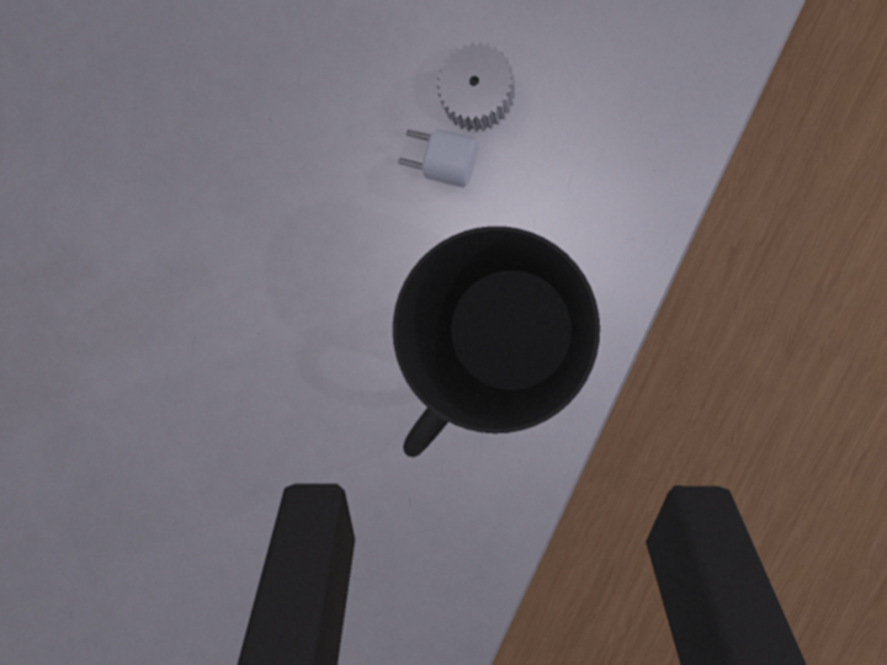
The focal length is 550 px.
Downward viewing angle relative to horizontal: 79 degrees
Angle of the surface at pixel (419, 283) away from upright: 1 degree
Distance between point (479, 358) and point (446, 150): 13.3 centimetres
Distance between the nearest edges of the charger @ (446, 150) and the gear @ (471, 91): 0.7 centimetres
